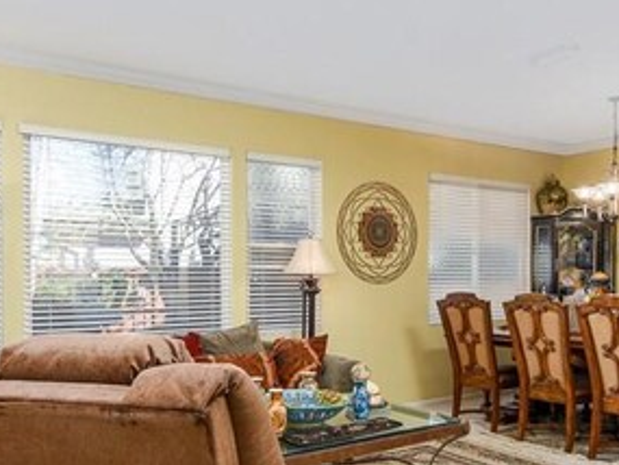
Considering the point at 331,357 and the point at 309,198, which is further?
the point at 309,198

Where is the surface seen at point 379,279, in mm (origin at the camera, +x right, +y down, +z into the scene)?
(597, 426, 5752)

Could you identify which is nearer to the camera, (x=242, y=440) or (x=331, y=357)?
(x=242, y=440)

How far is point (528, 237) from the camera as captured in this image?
697 centimetres

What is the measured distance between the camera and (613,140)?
21.8 ft

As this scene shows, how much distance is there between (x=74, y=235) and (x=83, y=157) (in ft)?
1.72

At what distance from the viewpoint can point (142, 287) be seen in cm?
449

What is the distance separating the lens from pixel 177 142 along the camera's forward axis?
15.6 ft

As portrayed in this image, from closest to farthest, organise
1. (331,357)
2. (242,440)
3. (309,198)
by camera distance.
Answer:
(242,440) → (331,357) → (309,198)

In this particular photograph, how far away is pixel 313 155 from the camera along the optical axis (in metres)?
5.46

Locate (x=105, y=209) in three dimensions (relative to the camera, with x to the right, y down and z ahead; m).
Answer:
(-1.38, -0.14, 4.43)

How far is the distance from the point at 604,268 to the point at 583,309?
264cm

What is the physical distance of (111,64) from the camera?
4.39 meters

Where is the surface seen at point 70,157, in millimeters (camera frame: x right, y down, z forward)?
(-1567, -474, 4321)

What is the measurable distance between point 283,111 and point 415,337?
7.62ft

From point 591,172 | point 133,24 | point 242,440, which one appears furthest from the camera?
point 591,172

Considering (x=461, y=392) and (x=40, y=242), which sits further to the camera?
(x=461, y=392)

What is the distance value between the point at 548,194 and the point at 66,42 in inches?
196

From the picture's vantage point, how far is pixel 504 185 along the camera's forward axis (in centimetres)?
680

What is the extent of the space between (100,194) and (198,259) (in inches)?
32.5

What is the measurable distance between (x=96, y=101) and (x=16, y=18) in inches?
34.4

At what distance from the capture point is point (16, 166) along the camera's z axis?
4082 mm

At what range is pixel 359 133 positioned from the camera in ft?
18.9
